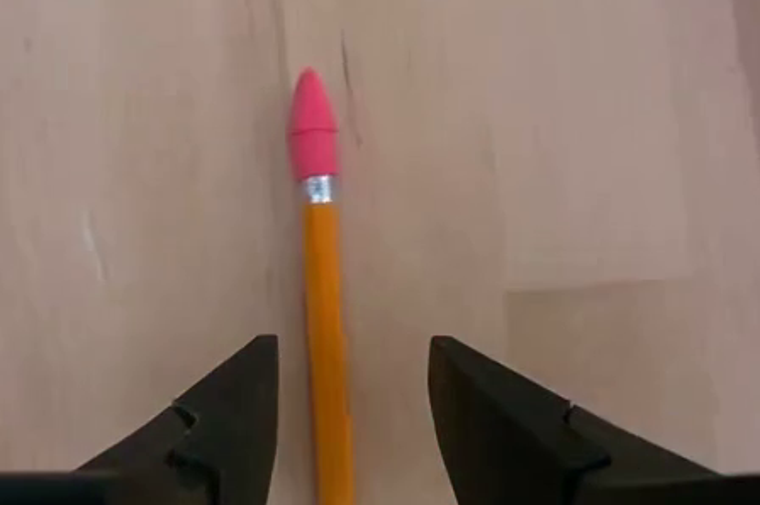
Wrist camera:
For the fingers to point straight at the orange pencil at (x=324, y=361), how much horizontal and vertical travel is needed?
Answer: Left 0.7 cm, down 0.6 cm
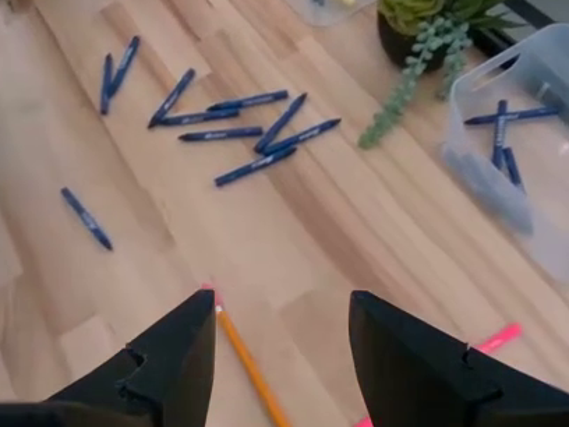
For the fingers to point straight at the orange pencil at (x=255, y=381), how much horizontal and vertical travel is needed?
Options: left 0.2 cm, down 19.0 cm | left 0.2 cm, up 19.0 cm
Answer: left 0.2 cm, down 19.0 cm
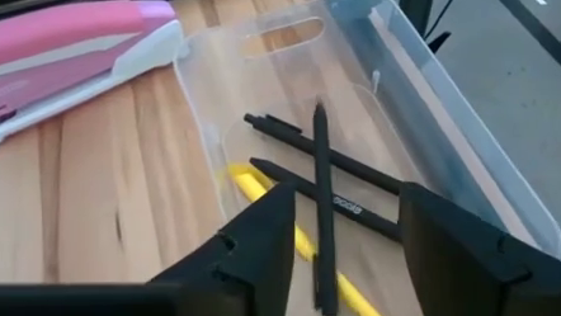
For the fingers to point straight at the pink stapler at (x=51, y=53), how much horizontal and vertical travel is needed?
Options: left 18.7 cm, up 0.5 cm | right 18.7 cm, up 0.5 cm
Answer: left 18.7 cm, up 0.5 cm
